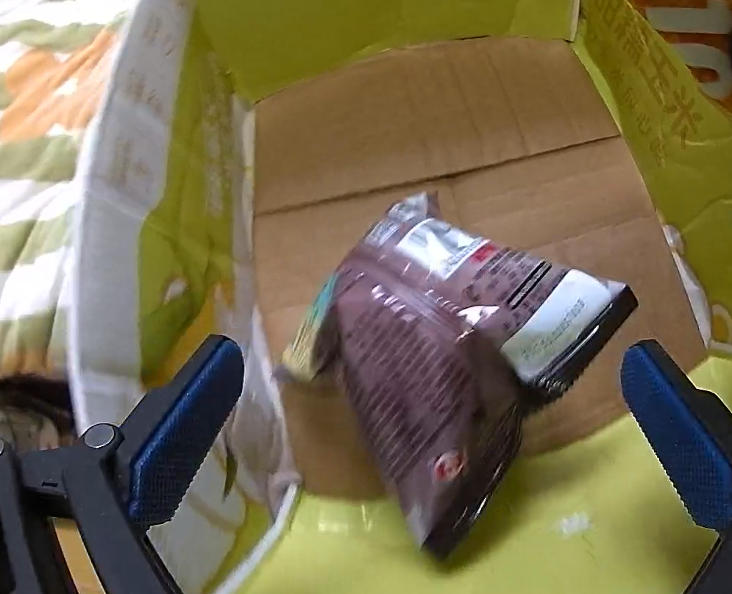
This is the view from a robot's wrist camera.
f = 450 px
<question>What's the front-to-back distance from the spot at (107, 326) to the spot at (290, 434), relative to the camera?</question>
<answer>~3.7 inches</answer>
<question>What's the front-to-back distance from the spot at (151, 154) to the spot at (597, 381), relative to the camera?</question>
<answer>~1.6 inches</answer>
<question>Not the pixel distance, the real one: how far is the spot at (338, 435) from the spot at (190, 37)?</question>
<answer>~7.9 inches</answer>
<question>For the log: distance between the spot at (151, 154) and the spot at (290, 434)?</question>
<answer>~5.4 inches</answer>
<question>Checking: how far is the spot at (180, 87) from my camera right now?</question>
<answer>~6.9 inches</answer>
